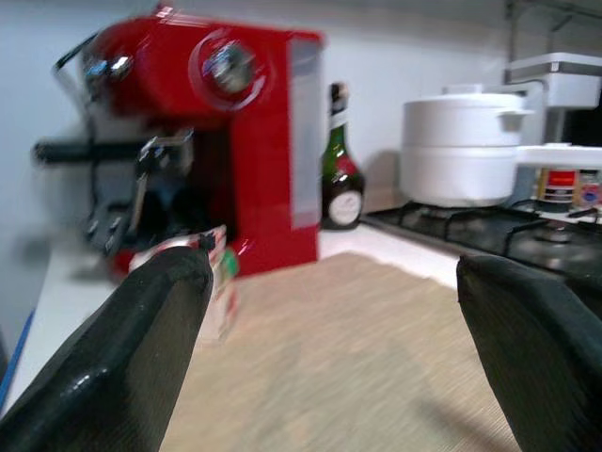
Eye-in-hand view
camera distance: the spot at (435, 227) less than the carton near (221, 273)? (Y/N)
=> N
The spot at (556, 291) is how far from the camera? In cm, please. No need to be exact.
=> I'd say 7 cm.
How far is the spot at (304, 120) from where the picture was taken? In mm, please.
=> It's 445 mm away.
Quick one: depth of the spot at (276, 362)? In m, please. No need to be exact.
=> Approximately 0.29 m.
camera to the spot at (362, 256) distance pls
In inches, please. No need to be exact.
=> The depth is 20 in.
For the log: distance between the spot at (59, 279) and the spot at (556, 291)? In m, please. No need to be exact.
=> roughly 0.52 m
